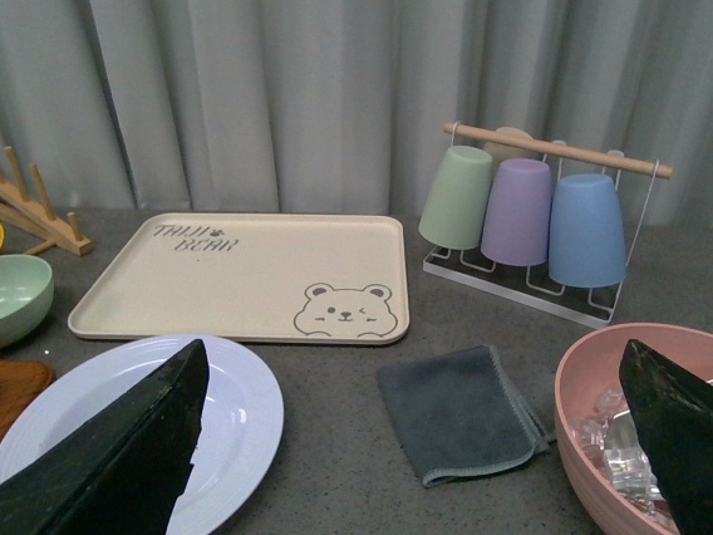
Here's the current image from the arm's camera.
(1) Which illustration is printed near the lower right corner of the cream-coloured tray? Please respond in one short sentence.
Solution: A winking bear is printed there in dark outline.
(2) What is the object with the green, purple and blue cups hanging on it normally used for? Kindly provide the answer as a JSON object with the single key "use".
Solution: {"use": "holding and drying cups"}
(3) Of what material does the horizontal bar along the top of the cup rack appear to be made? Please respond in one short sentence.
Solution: The bar appears to be made of wood.
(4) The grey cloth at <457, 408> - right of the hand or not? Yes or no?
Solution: Yes
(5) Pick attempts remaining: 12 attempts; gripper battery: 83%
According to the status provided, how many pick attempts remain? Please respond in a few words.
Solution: 12 attempts
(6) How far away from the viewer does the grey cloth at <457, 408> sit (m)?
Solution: It's 0.454 m away.
